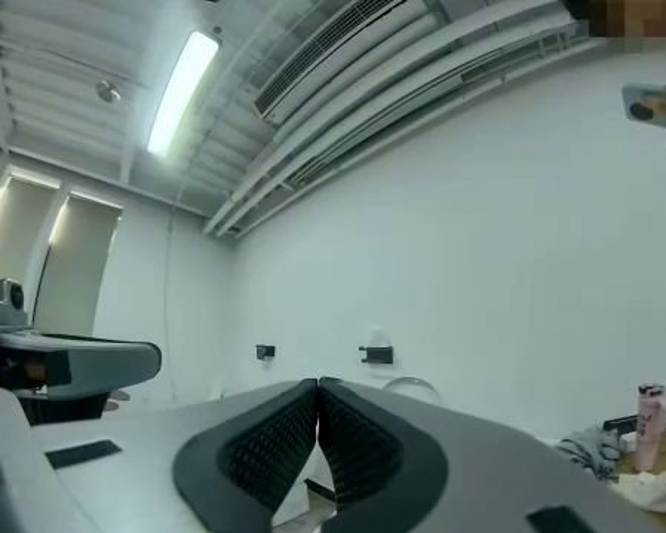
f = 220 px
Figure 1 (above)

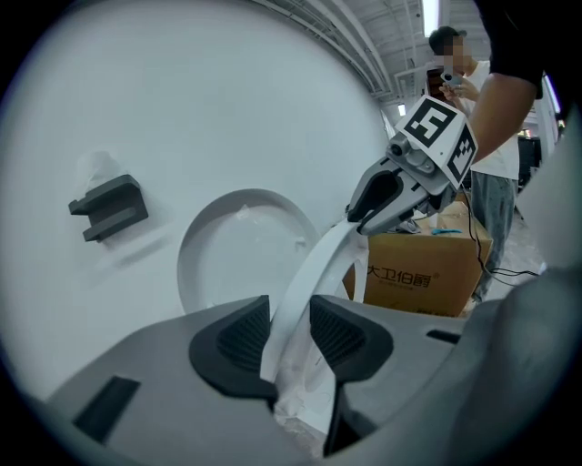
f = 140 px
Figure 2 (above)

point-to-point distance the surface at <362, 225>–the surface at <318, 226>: 57 cm
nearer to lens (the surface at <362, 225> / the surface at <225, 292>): The surface at <362, 225>
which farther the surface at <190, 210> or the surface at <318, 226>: The surface at <318, 226>
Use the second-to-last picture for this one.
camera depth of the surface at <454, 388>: 92 cm
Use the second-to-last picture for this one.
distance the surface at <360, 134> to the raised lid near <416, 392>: 179 cm
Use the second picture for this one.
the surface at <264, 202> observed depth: 31 cm
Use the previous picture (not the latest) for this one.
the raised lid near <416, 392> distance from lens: 88 cm
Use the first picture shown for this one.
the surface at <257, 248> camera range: 263 cm
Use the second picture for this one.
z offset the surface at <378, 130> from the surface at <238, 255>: 170 cm
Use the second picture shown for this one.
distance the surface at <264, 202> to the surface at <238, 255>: 13 cm
